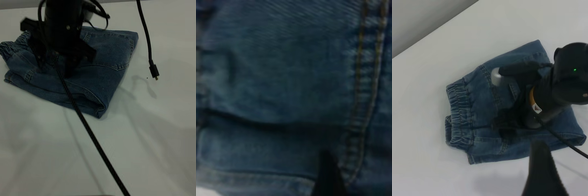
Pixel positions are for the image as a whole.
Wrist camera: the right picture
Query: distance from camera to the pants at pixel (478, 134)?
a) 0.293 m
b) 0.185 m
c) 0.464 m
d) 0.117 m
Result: c)
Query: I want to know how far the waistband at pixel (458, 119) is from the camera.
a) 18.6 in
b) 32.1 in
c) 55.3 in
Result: a)
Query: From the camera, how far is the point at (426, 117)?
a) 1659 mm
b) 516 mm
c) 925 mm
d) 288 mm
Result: b)
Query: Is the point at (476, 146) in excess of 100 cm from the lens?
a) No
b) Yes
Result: a)
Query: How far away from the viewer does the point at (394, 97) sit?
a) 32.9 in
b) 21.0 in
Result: b)
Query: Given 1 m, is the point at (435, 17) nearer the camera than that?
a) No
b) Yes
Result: b)
